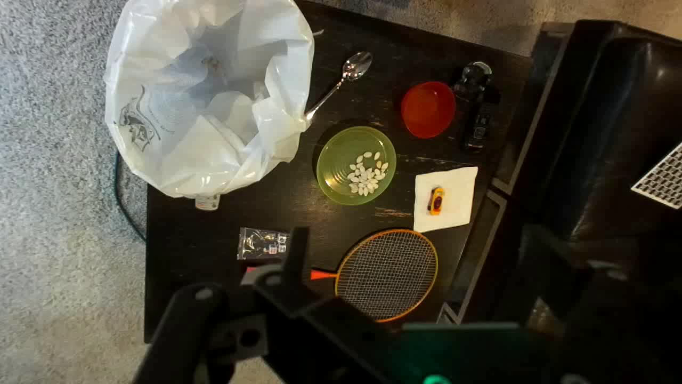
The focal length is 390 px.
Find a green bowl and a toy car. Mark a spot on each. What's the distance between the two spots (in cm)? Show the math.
Green bowl: pixel (358, 140), depth ≈ 85.9 cm
Toy car: pixel (437, 193), depth ≈ 97.7 cm
Gap in the image plane ≈ 23.2 cm
Depth gap = 97.7 - 85.9 = 11.8 cm
Total distance = √(gap in the image plane² + depth gap²) = √(23.2² + 11.8²) = 26.0 cm
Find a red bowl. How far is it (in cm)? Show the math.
Location: (427, 105)
Edges: (402, 116), (455, 103)
Size in pixels = √((455 - 402)² + (116 - 103)²) = 55 px
Actual size ≈ 11.9 cm
Distance = focal length × actual size / size in pixels = 390 × 11.9 / 55 = 84.4 cm
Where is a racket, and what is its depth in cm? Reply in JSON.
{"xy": [384, 276], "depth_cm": 104.6}
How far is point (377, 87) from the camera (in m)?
0.827
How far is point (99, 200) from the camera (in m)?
1.186
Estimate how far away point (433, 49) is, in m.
0.825
